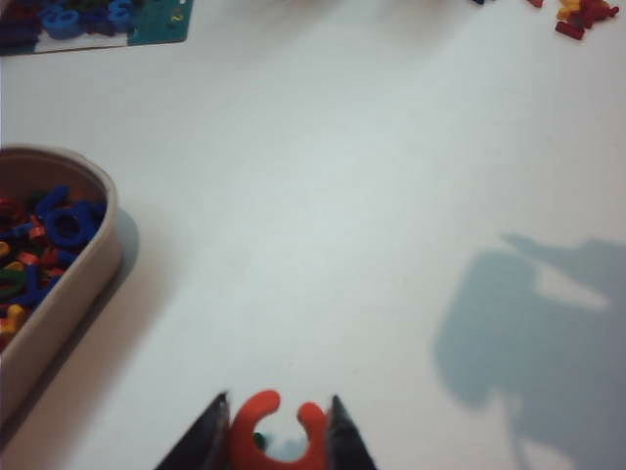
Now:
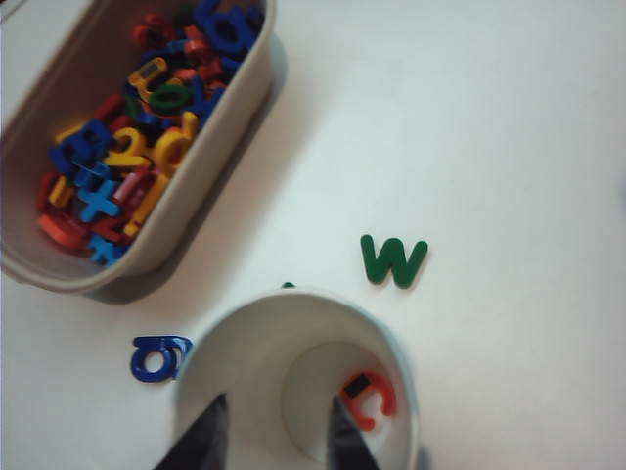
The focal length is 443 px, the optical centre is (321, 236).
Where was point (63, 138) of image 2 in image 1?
out of view
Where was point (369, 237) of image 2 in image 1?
hidden
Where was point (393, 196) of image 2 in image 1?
[233, 380]
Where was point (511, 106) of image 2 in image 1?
[340, 288]
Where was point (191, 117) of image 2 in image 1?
[17, 310]
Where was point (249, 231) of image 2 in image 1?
[79, 426]
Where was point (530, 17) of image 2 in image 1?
[355, 209]
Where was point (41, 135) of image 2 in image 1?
out of view
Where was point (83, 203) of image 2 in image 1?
out of view
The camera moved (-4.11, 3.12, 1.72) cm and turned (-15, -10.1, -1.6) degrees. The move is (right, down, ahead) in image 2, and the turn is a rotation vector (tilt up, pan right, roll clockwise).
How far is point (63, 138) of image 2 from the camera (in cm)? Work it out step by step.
Match in image 1: out of view, so can't triangulate
Estimated depth ≈ 24.7 cm
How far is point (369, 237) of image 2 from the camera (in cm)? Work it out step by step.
Match in image 1: hidden, so can't triangulate
Estimated depth ≈ 21.7 cm
